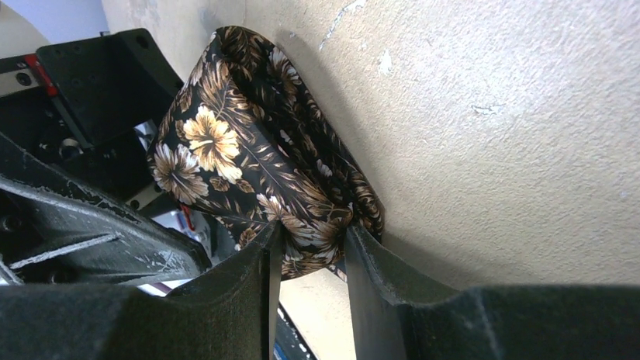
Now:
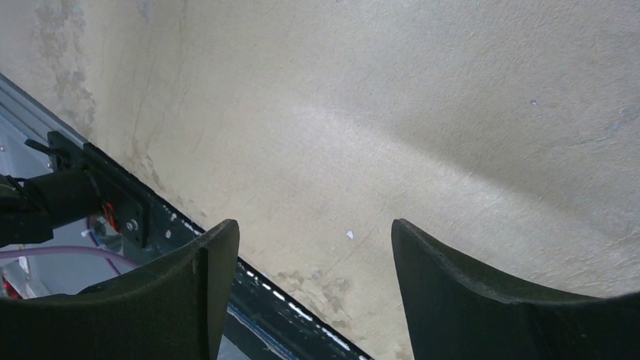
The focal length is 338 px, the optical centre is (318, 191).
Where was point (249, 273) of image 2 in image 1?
[301, 346]
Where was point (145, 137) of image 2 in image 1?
hidden
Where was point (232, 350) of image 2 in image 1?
out of view
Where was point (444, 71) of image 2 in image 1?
out of view
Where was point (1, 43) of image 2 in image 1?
[111, 16]
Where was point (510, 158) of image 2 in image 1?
out of view
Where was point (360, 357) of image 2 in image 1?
out of view
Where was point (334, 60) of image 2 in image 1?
[447, 207]
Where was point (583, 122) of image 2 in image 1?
out of view
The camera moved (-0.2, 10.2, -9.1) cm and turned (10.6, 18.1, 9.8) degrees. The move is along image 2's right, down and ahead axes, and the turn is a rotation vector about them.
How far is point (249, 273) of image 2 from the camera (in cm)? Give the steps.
Same point in image 1: (301, 346)
Lens distortion: small
Without the rotation = (301, 346) rotated by (-10.6, -18.1, -9.8) degrees = (219, 453)
Shift in y = 453 − 273 = 180 px
Pixels from centre = 453 − 191 = 262 px
Depth = (focal length × move down − pixels from centre × move ahead) / shift = (338 × 10.2 − 262 × (-9.1)) / 180 = (3447.6 − (-2384.2)) / 180 = 5831.8 / 180 = 32.4 cm
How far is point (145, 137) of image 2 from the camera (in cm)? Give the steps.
Same point in image 1: hidden, so can't triangulate
Depth ≈ 34.2 cm
